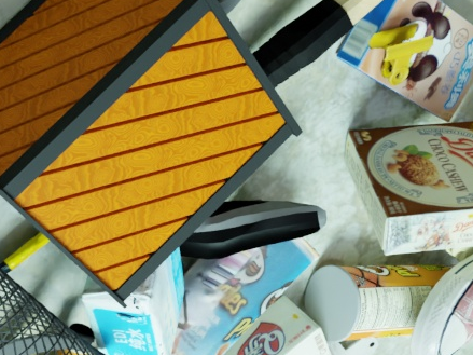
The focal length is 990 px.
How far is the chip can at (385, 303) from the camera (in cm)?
102.7
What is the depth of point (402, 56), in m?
0.811
